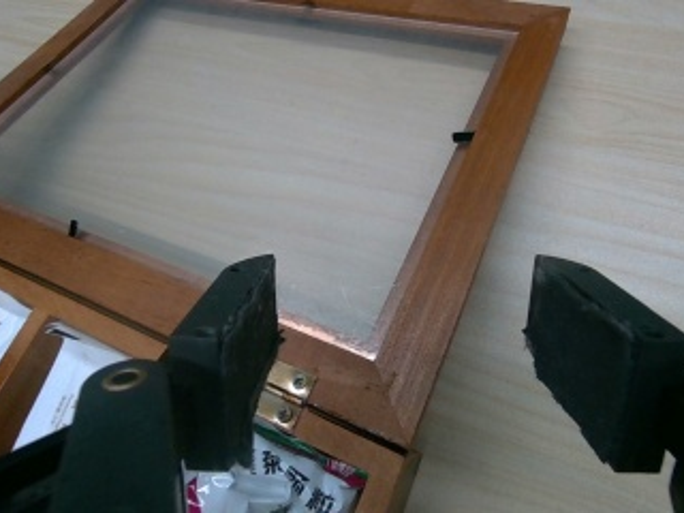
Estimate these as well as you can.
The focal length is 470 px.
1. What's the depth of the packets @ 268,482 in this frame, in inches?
roughly 5.0 in
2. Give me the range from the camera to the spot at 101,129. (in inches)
roughly 10.4 in
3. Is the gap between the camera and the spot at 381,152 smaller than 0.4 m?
yes
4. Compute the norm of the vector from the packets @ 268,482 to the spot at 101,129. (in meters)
roughly 0.221 m
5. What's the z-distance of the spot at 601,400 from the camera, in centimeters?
roughly 7.1 cm
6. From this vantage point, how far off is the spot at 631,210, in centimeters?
roughly 17.4 cm
